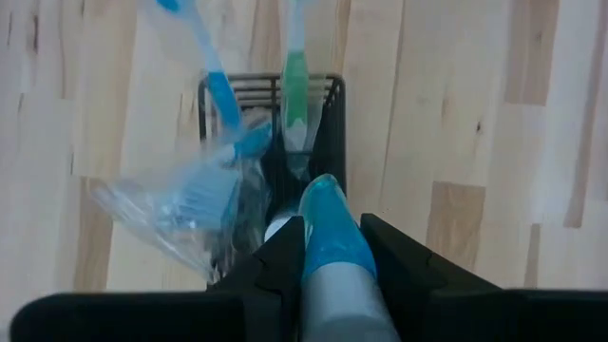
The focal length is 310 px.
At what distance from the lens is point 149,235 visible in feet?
0.83

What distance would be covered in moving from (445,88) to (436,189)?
0.09 metres

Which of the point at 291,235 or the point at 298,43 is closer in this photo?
the point at 291,235

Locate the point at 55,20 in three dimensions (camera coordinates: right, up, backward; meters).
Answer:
(-0.206, 0.126, -0.251)

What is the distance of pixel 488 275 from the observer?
0.860 ft

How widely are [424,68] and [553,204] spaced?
162 mm

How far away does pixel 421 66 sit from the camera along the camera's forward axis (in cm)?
25.9

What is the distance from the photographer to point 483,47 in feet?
0.85

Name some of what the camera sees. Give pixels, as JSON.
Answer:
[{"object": "teal tube", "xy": [331, 233]}]

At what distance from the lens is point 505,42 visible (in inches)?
10.26

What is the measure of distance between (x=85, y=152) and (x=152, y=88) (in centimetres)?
7.6

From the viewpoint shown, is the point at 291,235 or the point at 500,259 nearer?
the point at 291,235

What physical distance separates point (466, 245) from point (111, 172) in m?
0.30

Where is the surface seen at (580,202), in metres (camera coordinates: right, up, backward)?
(0.238, -0.025, -0.263)

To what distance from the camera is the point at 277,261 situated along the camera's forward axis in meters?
0.07

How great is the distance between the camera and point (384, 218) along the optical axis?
0.852 feet

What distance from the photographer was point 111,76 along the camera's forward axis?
0.25m

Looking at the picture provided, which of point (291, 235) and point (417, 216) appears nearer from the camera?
point (291, 235)
